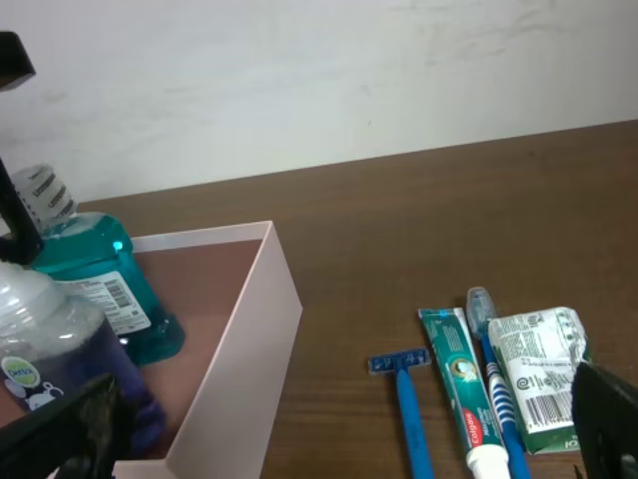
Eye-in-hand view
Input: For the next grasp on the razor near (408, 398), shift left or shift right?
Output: Right, that's it.
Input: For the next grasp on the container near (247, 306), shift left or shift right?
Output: Left, that's it.
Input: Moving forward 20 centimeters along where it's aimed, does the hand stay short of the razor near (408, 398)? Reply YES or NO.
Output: NO.
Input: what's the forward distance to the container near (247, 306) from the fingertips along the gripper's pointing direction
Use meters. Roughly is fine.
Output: That'd be 0.15 meters.
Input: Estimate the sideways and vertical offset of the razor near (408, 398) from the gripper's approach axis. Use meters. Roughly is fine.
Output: The in-plane displacement from the gripper axis to the razor near (408, 398) amounts to 0.05 meters to the right and 0.13 meters down.
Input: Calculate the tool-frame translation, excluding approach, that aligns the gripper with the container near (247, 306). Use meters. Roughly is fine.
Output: Move 0.05 meters to the left and 0.08 meters down.
